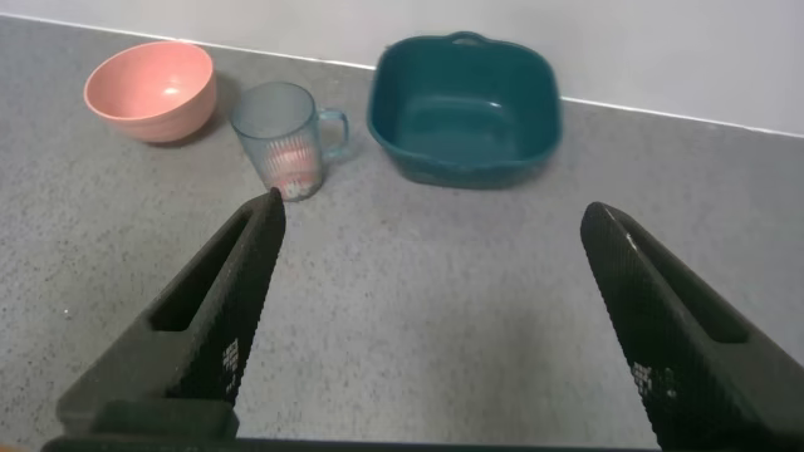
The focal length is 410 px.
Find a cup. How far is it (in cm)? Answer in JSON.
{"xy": [274, 118], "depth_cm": 43.0}
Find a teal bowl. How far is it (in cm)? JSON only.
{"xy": [465, 114], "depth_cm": 54.9}
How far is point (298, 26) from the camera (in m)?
0.58
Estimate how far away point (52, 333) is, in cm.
38.8
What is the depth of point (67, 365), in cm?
37.1
